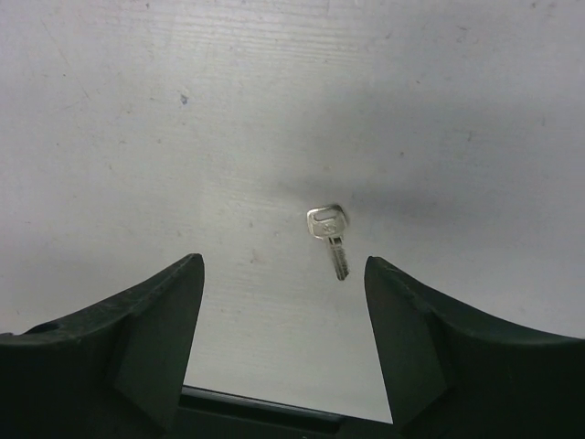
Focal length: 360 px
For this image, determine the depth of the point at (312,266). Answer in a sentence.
The point at (312,266) appears at a camera distance of 9.5 inches.
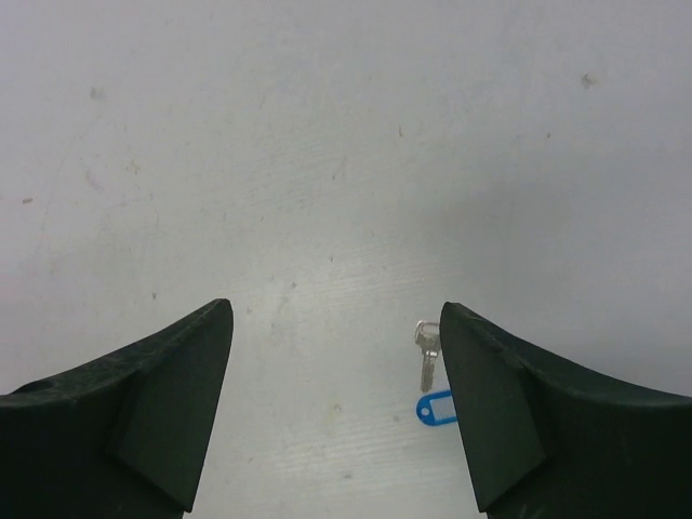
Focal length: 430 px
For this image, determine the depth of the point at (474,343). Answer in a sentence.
The point at (474,343) appears at a camera distance of 4.5 inches.
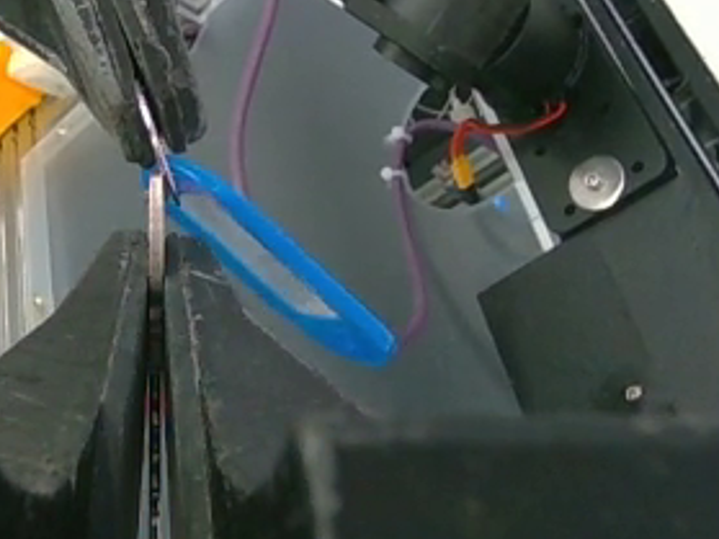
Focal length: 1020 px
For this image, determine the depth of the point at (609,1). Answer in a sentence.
The point at (609,1) appears at a camera distance of 22.8 inches.
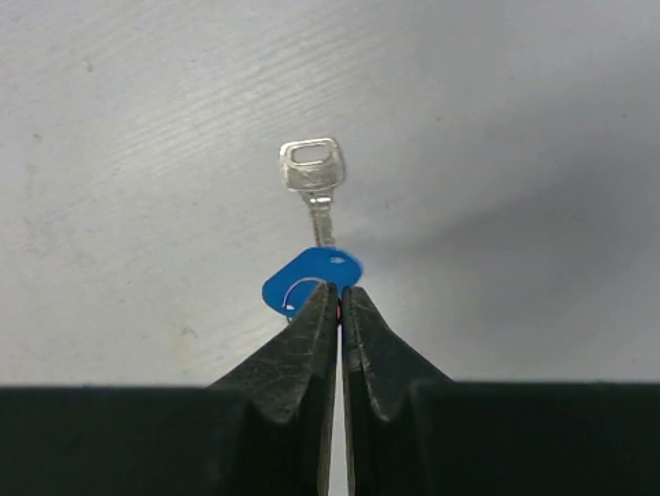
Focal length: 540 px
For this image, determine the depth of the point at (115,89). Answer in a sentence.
The point at (115,89) appears at a camera distance of 8.5 inches.
